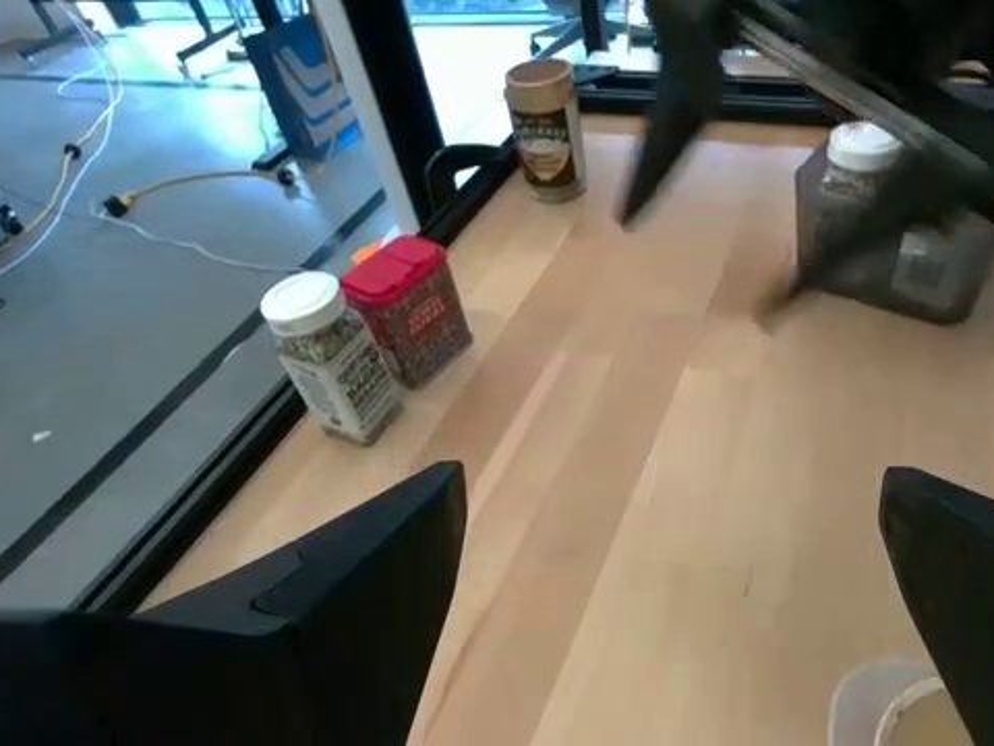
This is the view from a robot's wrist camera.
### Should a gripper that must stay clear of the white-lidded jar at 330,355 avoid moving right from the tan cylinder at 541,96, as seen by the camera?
no

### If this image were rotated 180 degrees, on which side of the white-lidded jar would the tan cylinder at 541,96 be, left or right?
left

